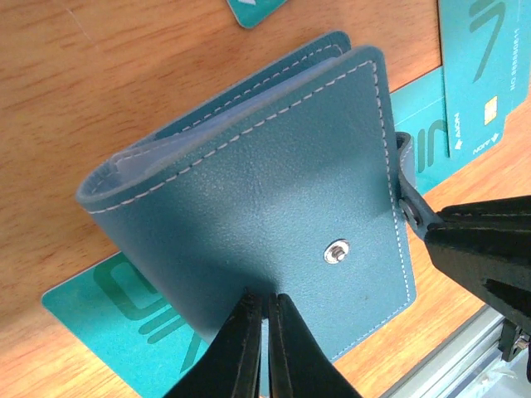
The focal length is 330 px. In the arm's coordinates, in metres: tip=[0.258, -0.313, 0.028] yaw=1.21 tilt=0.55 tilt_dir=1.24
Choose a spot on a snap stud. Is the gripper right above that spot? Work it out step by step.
Snap stud: pixel (336, 251)
Where the gripper would land: (265, 311)
Gap right in the image ≈ 0.022 m
Gap up in the image ≈ 0.017 m
Image right, in the arm's axes = (cos(yaw), sin(yaw)) = (cos(1.21), sin(1.21)) = (0.353, 0.936)
Image up, in the arm's axes = (-sin(yaw), cos(yaw)) = (-0.936, 0.353)
Move = gap right · image right + gap up · image up = 0.022 · (0.353, 0.936) + 0.017 · (-0.936, 0.353) = (-0.008, 0.027) m
Goal = tip + move = (0.258, -0.313) + (-0.008, 0.027) = (0.250, -0.286) m
Distance to move = √((-0.008)² + 0.027²) = 0.028 m
Lined up (within 0.02 m)? 0.028 ≥ 0.02, so no
